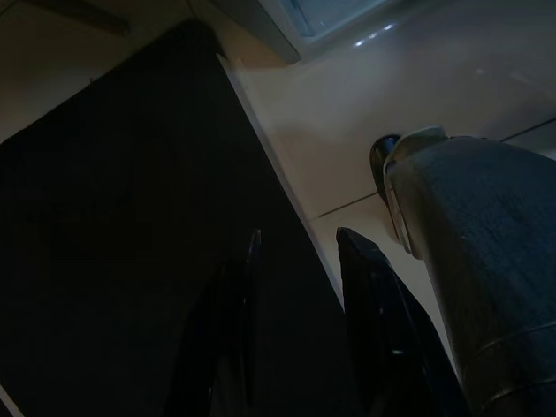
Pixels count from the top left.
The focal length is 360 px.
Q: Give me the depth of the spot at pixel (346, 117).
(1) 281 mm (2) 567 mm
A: 2
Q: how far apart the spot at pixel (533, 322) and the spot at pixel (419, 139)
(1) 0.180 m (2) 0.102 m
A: 1
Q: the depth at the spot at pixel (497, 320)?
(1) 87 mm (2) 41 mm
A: 1
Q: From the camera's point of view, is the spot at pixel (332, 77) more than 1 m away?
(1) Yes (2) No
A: 2
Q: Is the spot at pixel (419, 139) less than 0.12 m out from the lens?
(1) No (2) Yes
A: 1
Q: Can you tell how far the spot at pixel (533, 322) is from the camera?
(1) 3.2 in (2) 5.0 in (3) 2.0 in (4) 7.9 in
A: 1
